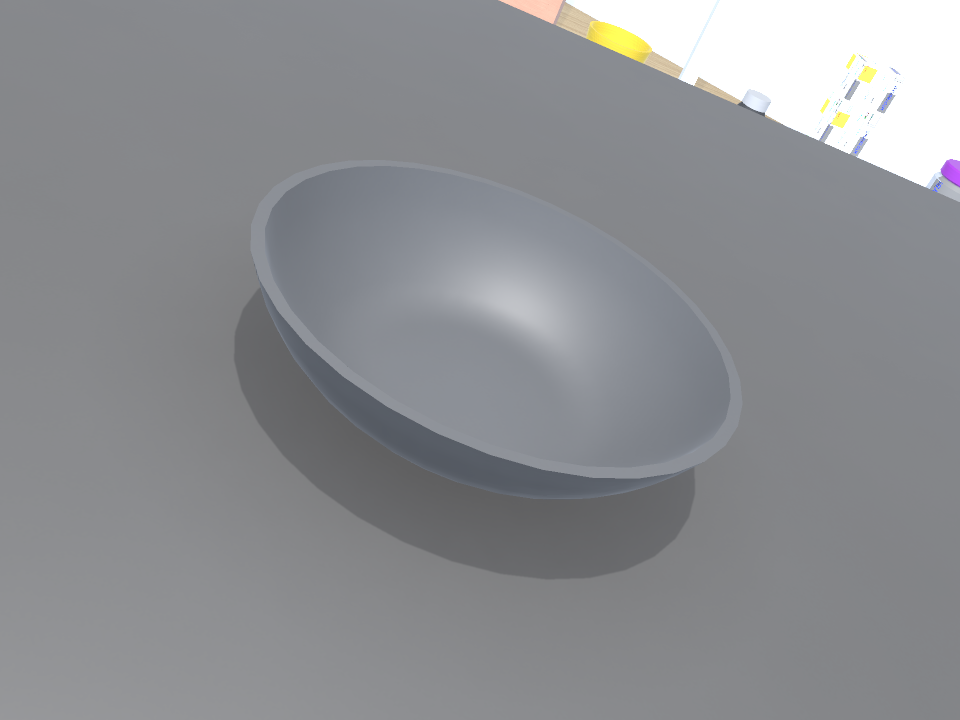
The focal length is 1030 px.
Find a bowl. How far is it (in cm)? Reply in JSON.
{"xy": [490, 331], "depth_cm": 27.4}
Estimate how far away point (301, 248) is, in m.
0.244
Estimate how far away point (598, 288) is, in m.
0.280
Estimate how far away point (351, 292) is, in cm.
25.8
